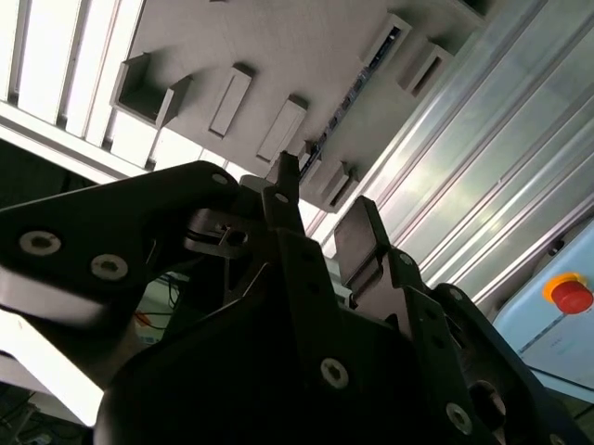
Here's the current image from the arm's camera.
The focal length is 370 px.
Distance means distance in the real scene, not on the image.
> I want to know how far the point at x=585, y=241 is from the point at x=46, y=171.
144.2 cm
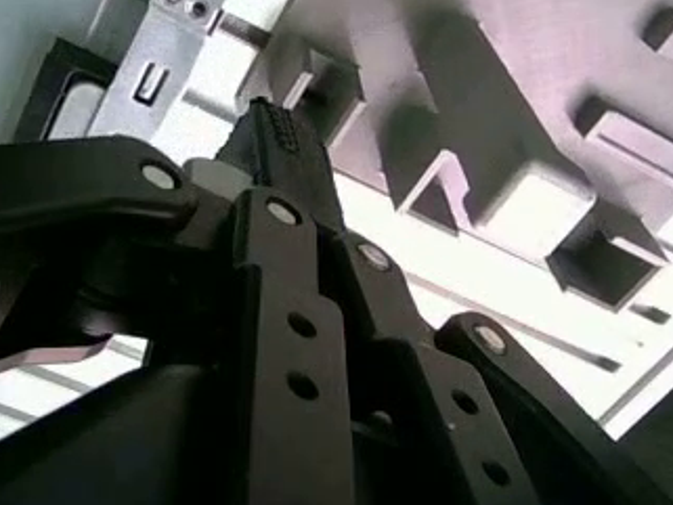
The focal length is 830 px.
> I want to know how far the point at x=657, y=22 is from the point at x=539, y=487.
31.6 cm
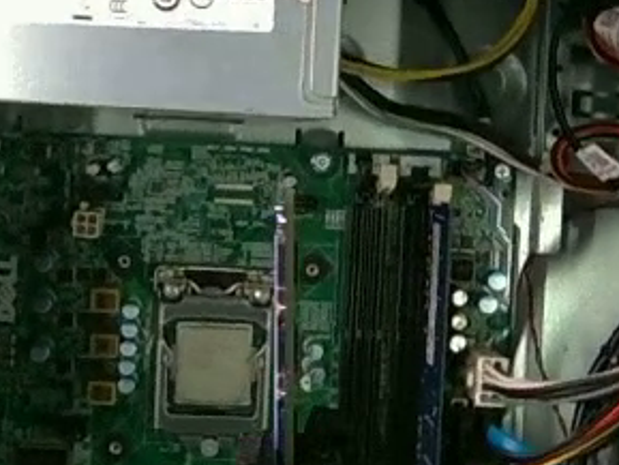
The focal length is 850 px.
> I want to know how far the point at x=446, y=54 is from the point at x=168, y=151.
12.1 cm
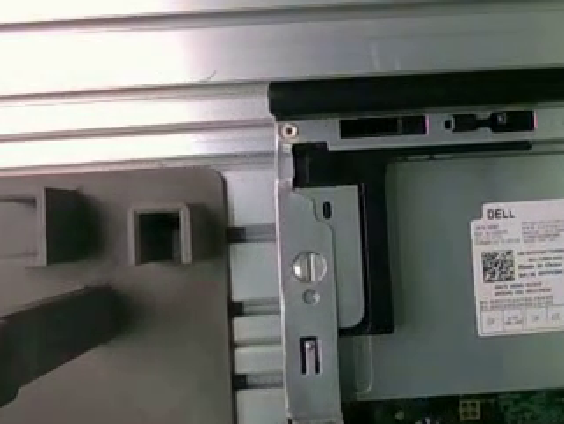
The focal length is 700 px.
> I want to know how far the point at x=304, y=210 is from the point at x=239, y=298.
18.3 cm
